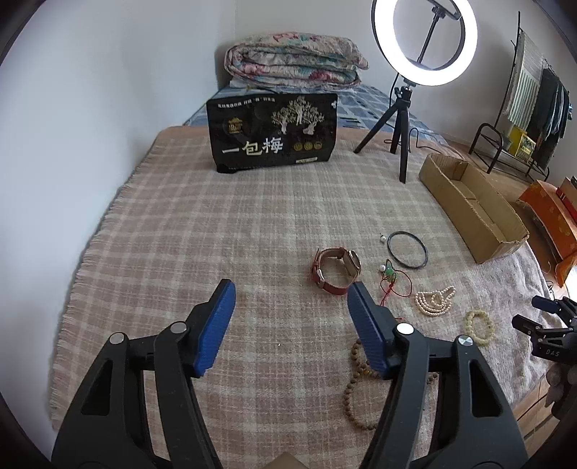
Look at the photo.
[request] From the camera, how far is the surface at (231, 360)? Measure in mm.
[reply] 192 mm
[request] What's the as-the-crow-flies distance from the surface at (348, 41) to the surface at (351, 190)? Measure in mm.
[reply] 1011 mm
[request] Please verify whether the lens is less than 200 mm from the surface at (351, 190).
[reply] no
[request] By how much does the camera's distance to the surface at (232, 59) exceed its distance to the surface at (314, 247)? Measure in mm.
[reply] 546 mm
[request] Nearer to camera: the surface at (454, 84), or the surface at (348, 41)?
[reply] the surface at (348, 41)
